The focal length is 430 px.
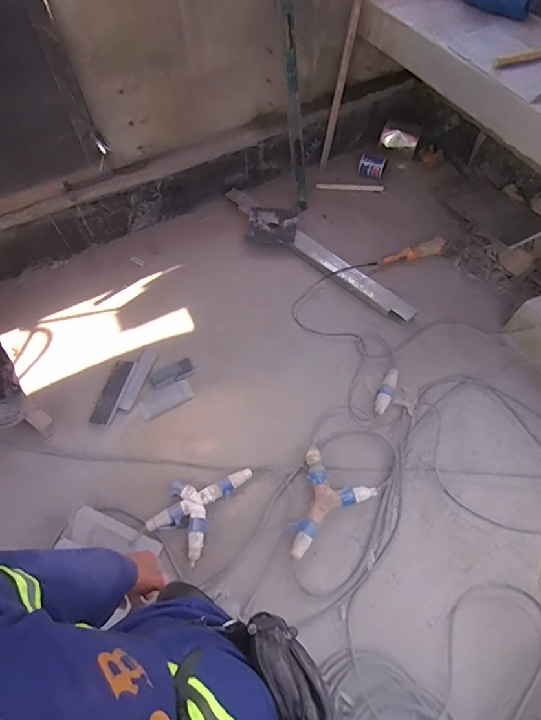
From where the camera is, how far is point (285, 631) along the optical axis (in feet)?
1.720

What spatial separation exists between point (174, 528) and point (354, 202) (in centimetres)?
164.6

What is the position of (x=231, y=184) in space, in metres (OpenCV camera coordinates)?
(-0.190, -0.865, 2.135)

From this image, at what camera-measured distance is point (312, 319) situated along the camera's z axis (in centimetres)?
184.0

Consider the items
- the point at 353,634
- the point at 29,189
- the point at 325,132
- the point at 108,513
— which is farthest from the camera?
the point at 325,132

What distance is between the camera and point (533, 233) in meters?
1.859

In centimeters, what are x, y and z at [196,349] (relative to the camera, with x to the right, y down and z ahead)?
(-30.4, -4.3, 177.1)

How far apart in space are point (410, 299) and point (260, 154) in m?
0.981

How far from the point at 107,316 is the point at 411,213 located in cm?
147.8

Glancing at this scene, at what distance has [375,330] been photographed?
1.780 metres

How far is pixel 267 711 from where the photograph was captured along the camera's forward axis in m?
0.414

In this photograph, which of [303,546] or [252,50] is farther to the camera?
[252,50]

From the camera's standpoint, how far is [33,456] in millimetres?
1588

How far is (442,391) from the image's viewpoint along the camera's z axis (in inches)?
64.89

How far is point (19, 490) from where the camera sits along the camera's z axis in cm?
157.9

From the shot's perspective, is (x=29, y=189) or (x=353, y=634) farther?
(x=29, y=189)

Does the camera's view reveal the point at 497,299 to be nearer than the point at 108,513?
No

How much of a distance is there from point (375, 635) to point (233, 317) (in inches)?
49.05

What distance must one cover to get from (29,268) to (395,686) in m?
2.095

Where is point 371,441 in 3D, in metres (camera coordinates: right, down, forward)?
(0.359, 0.290, 1.551)

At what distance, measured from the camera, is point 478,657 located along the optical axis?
1231 millimetres

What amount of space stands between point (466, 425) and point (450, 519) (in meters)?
0.343

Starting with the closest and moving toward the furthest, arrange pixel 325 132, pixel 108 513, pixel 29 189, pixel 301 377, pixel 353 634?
pixel 353 634 → pixel 108 513 → pixel 301 377 → pixel 29 189 → pixel 325 132
